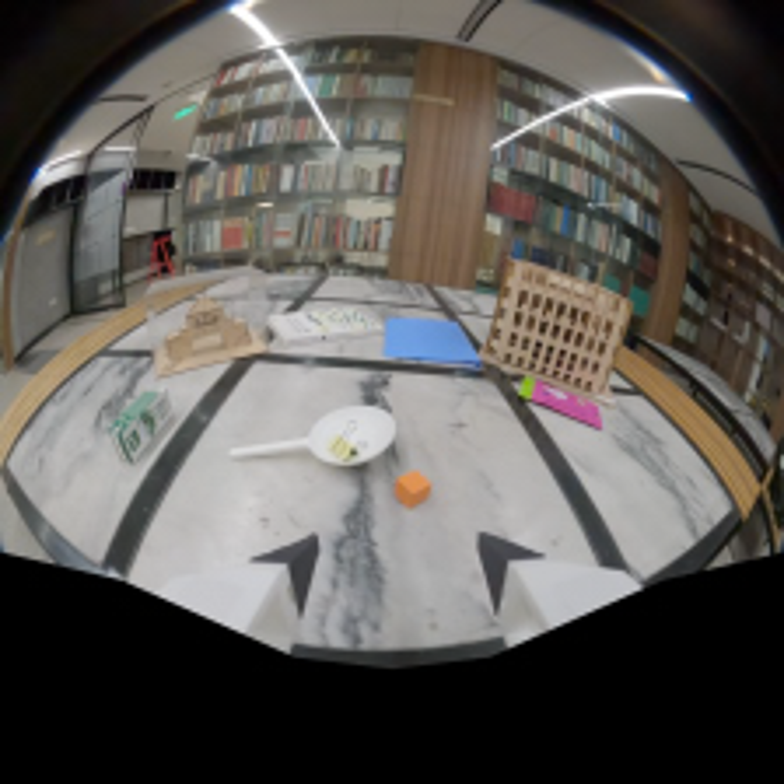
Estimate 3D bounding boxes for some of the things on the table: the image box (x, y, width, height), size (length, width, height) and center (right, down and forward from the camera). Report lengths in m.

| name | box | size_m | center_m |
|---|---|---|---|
| orange cube | [396, 472, 34, 36] | [0.032, 0.030, 0.028] | [0.023, 0.115, 0.338] |

